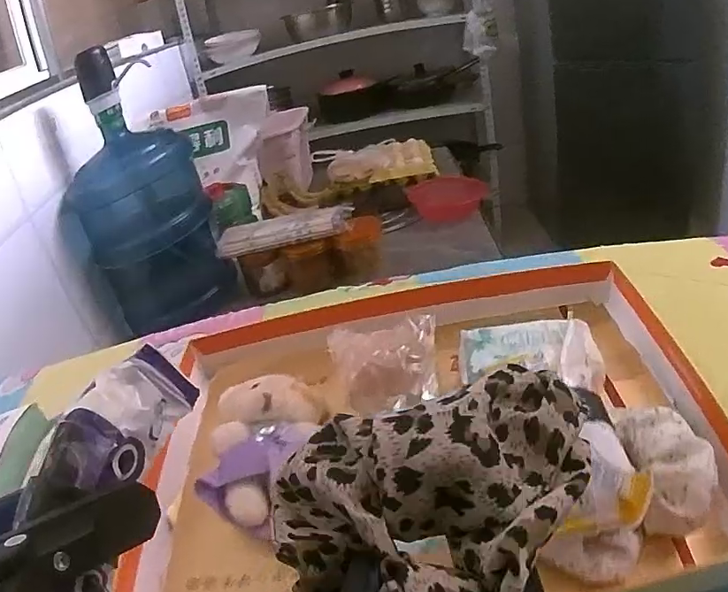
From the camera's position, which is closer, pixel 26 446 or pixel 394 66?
pixel 26 446

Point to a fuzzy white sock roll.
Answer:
[664,464]

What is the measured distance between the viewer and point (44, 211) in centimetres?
89.6

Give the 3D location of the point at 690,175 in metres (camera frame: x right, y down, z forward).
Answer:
(1.225, -0.537, 1.815)

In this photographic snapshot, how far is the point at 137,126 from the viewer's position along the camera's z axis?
49.98 inches

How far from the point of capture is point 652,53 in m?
1.573

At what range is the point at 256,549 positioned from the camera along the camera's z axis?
244mm

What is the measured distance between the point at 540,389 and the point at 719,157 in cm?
221.7

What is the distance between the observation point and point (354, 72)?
207.0 centimetres

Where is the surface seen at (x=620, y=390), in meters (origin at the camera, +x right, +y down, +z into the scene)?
(0.142, 0.049, 0.275)

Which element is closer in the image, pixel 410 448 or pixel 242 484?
pixel 410 448

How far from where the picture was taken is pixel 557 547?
193mm

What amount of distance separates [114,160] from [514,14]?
1665 mm

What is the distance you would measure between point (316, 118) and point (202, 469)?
191.8 centimetres

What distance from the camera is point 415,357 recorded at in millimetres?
294

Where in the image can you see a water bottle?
(142,220)

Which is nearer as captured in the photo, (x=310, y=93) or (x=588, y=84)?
(x=588, y=84)

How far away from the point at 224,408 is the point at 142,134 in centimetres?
84.8

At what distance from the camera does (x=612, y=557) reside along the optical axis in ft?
0.607

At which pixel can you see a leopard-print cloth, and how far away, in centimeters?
(443, 477), 10.7 centimeters
